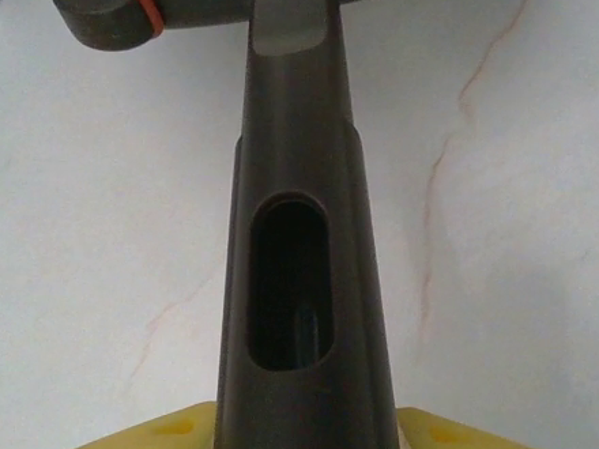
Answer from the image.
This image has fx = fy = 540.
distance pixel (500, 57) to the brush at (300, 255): 0.127 meters.
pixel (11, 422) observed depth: 0.224 meters.
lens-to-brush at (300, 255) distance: 0.081 meters.
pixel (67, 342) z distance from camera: 0.220 meters.
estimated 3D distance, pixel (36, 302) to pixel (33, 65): 0.110 meters.
